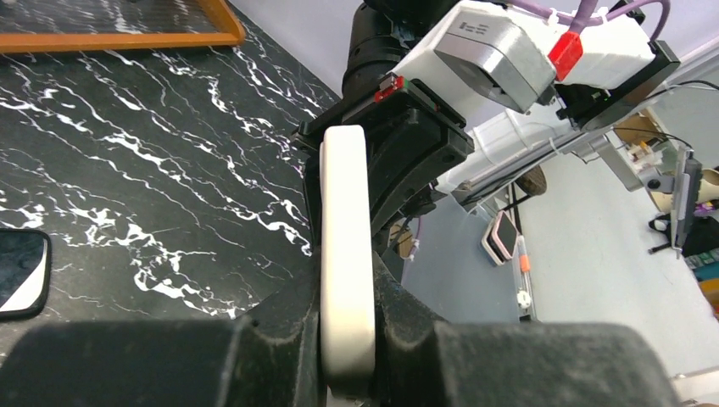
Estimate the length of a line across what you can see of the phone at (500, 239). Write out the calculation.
True span ~ 9.5 cm
Opposite edges: (491, 223), (511, 258)
Span in the image = sqrt((511 - 491)**2 + (258 - 223)**2) = 40 px
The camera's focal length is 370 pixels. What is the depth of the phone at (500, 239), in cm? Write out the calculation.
Depth = focal length * true span / span in the image = 370 * 9.5 / 40 = 87.9 cm
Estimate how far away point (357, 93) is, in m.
0.217
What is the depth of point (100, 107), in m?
0.423
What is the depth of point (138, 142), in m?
0.435
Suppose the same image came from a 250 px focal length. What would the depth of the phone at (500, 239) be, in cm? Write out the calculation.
Depth = focal length * true span / span in the image = 250 * 9.5 / 40 = 59.4 cm
